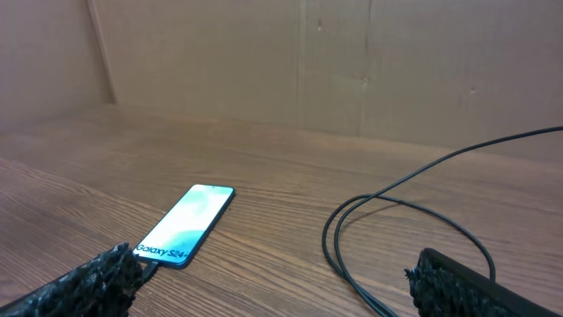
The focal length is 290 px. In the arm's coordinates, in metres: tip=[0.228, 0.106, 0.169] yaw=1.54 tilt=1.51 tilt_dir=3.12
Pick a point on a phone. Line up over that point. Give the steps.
Phone: at (169, 246)
Going straight down, the gripper lands: below the image
Gap right in the image ≈ -0.142 m
Gap up in the image ≈ 0.184 m
Image right, in the arm's axes = (cos(yaw), sin(yaw)) = (cos(1.54), sin(1.54)) = (0.031, 1.000)
Image up, in the arm's axes = (-sin(yaw), cos(yaw)) = (-1.000, 0.031)
Move = gap right × image right + gap up × image up = -0.142 × (0.031, 1.000) + 0.184 × (-1.000, 0.031) = (-0.188, -0.136) m
Target = tip + move = (0.228, 0.106) + (-0.188, -0.136) = (0.040, -0.030) m
Length of the move = √((-0.188)² + (-0.136)²) = 0.232 m
Lined up before the move (within 0.02 m)? 0.232 ≥ 0.02, so no
